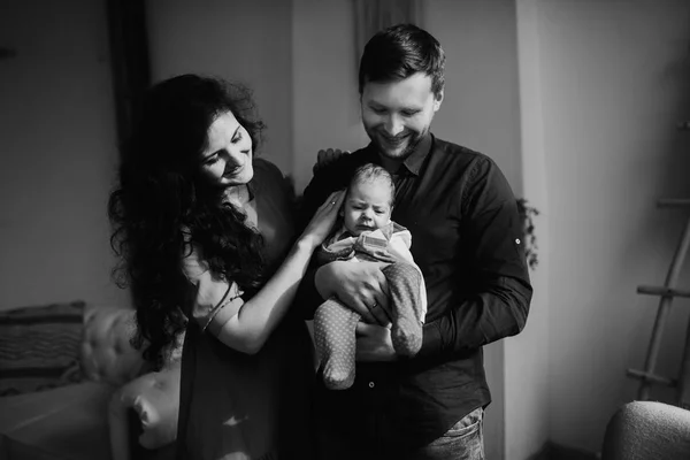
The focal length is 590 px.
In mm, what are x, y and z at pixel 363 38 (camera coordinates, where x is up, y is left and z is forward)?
(814, -81, 2520)

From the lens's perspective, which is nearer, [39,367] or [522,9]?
[522,9]

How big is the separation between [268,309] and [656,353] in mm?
1565

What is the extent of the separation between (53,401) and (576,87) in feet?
10.6

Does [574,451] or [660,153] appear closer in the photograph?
[660,153]

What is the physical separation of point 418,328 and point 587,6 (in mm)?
1698

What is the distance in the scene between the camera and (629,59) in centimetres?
218

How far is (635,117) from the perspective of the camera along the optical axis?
7.20 ft

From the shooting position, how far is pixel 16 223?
3945 millimetres

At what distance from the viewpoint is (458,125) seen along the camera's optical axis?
235cm

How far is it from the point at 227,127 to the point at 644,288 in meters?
1.61

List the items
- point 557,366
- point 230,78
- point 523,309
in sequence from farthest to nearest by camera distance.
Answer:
point 230,78 → point 557,366 → point 523,309

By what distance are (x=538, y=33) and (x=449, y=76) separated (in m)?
0.39

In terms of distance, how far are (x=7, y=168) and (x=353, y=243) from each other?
345cm

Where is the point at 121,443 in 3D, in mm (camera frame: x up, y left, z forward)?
(-1033, 1083, 2869)

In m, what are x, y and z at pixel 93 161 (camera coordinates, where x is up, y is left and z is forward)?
(0.47, 1.74, 4.11)

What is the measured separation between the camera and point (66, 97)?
398cm

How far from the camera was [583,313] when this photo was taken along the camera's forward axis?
2443 millimetres

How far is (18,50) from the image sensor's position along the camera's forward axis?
12.5 feet

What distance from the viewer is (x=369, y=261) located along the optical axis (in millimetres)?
1271

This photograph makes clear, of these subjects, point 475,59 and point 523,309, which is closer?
point 523,309

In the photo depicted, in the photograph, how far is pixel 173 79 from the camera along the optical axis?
1.36 meters

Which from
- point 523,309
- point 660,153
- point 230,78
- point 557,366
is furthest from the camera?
point 230,78
